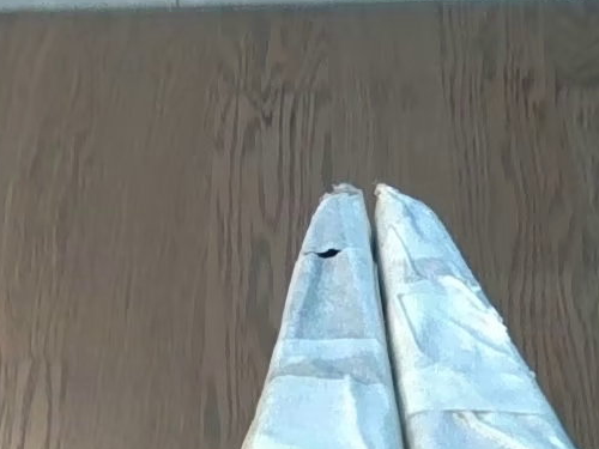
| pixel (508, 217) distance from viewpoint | 0.80 meters. |
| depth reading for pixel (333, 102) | 0.87 meters. |
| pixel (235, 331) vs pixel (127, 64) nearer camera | Pixel (235, 331). |
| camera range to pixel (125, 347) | 0.75 meters. |
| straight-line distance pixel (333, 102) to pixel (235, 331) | 0.28 meters. |
